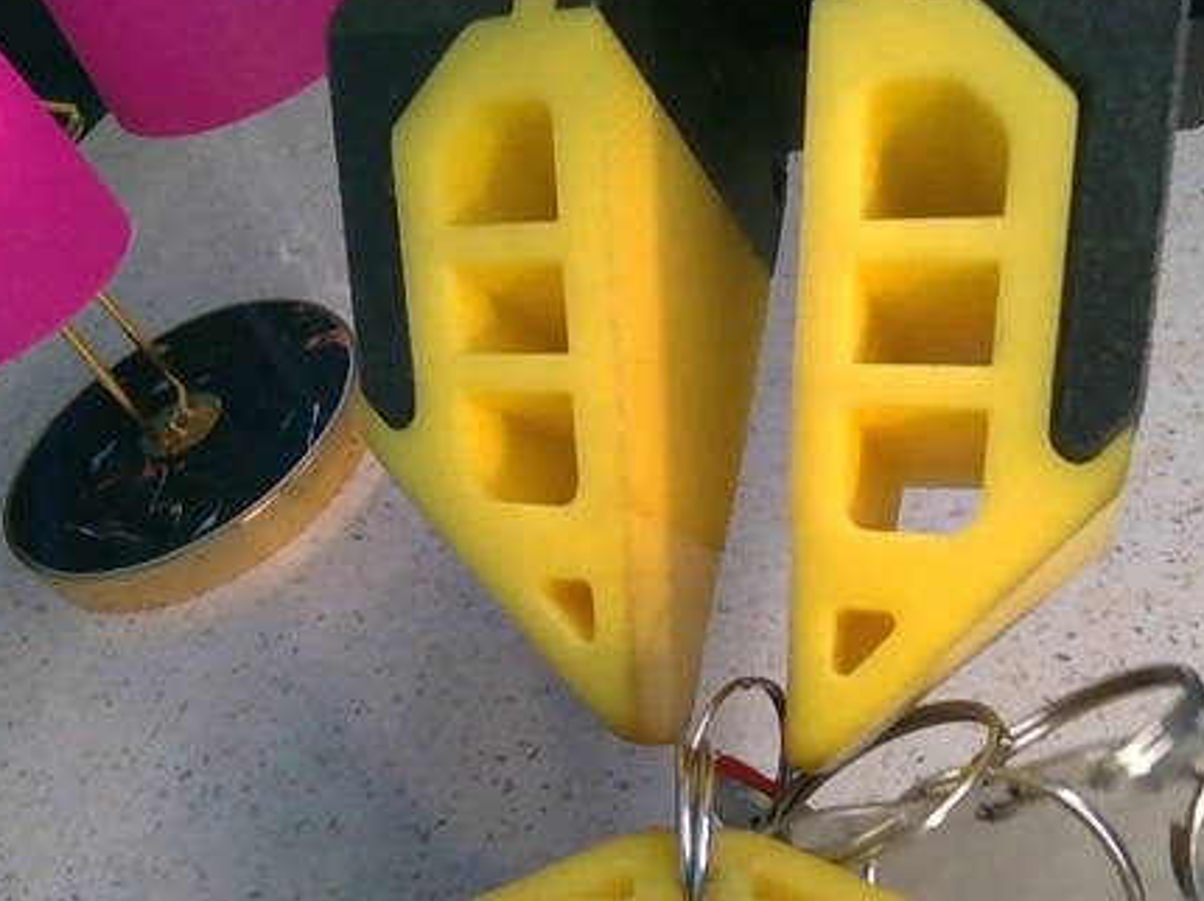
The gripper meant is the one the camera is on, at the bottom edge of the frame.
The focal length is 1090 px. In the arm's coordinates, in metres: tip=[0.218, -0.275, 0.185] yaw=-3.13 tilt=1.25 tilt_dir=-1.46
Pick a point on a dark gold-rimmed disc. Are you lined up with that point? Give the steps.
Dark gold-rimmed disc: pixel (177, 485)
Spot straight below the gripper: below the image
Gap right in the image ≈ -0.245 m
Gap up in the image ≈ 0.243 m
Image right, in the arm's axes = (cos(yaw), sin(yaw)) = (cos(-3.13), sin(-3.13)) = (-1.000, -0.012)
Image up, in the arm's axes = (-sin(yaw), cos(yaw)) = (0.012, -1.000)
Move = gap right × image right + gap up × image up = -0.245 × (-1.000, -0.012) + 0.243 × (0.012, -1.000) = (0.248, -0.240) m
New position = tip + move = (0.218, -0.275) + (0.248, -0.240) = (0.466, -0.515) m
Length of the move = √(0.248² + (-0.240)²) = 0.345 m
Lined up (within 0.02 m)? 0.345 ≥ 0.02, so no
